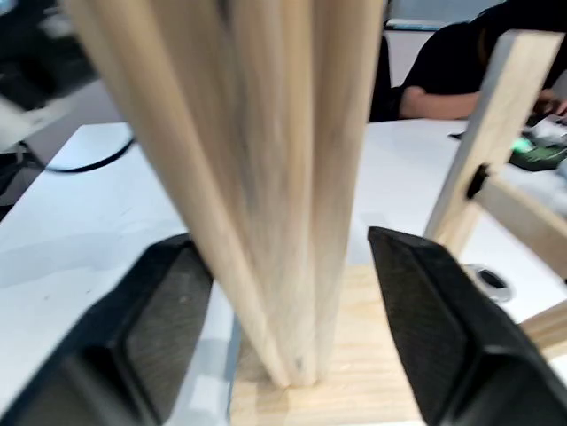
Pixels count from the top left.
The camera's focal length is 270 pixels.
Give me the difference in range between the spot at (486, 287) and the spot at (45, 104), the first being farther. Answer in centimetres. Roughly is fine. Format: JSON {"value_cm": 15}
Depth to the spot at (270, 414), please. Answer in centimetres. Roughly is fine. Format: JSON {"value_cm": 18}
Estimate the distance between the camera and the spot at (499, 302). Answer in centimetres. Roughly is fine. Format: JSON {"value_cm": 28}
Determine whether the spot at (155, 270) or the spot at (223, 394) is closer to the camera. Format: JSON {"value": "spot at (155, 270)"}
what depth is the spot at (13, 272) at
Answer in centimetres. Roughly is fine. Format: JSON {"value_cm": 29}
